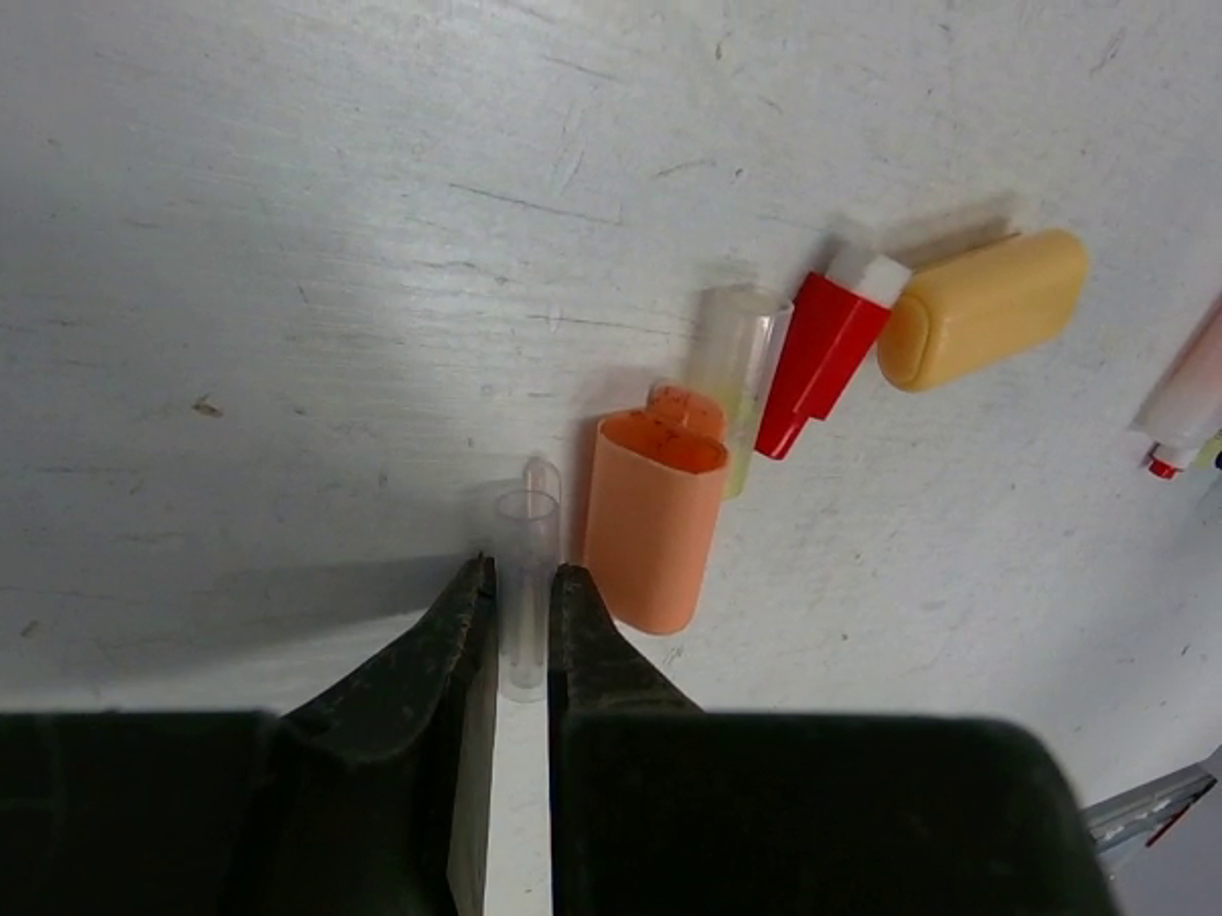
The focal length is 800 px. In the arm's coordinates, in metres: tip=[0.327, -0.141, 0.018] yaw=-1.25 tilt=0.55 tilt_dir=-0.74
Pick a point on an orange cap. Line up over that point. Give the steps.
Orange cap: pixel (655, 517)
Spot straight below the gripper: (529, 583)
Error right in the picture ≈ 0.018 m
Error up in the picture ≈ 0.018 m
Picture right, in the arm's axes = (cos(yaw), sin(yaw)) = (cos(-1.25), sin(-1.25)) = (0.315, -0.949)
Picture up, in the arm's axes = (-sin(yaw), cos(yaw)) = (0.949, 0.315)
Move = error right × picture right + error up × picture up = 0.018 × (0.315, -0.949) + 0.018 × (0.949, 0.315) = (0.023, -0.011) m
New position = tip + move = (0.327, -0.141) + (0.023, -0.011) = (0.350, -0.152) m
Distance to move = √(0.023² + (-0.011)²) = 0.025 m
Already lined up (within 0.02 m)? 0.025 ≥ 0.02, so no
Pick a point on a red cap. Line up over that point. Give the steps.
Red cap: pixel (823, 349)
Spot straight below the gripper: (529, 583)
Error right in the picture ≈ 0.056 m
Error up in the picture ≈ 0.038 m
Picture right, in the arm's axes = (cos(yaw), sin(yaw)) = (cos(-1.25), sin(-1.25)) = (0.315, -0.949)
Picture up, in the arm's axes = (-sin(yaw), cos(yaw)) = (0.949, 0.315)
Move = error right × picture right + error up × picture up = 0.056 × (0.315, -0.949) + 0.038 × (0.949, 0.315) = (0.054, -0.041) m
New position = tip + move = (0.327, -0.141) + (0.054, -0.041) = (0.381, -0.182) m
Distance to move = √(0.054² + (-0.041)²) = 0.068 m
Already lined up (within 0.02 m)? 0.068 ≥ 0.02, so no
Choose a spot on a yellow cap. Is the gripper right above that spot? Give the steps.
Yellow cap: pixel (983, 304)
Spot straight below the gripper: (529, 583)
Error right in the picture ≈ 0.086 m
Error up in the picture ≈ 0.044 m
Picture right, in the arm's axes = (cos(yaw), sin(yaw)) = (cos(-1.25), sin(-1.25)) = (0.315, -0.949)
Picture up, in the arm's axes = (-sin(yaw), cos(yaw)) = (0.949, 0.315)
Move = error right × picture right + error up × picture up = 0.086 × (0.315, -0.949) + 0.044 × (0.949, 0.315) = (0.069, -0.068) m
New position = tip + move = (0.327, -0.141) + (0.069, -0.068) = (0.396, -0.209) m
Distance to move = √(0.069² + (-0.068)²) = 0.097 m
Lined up (within 0.02 m)? 0.097 ≥ 0.02, so no
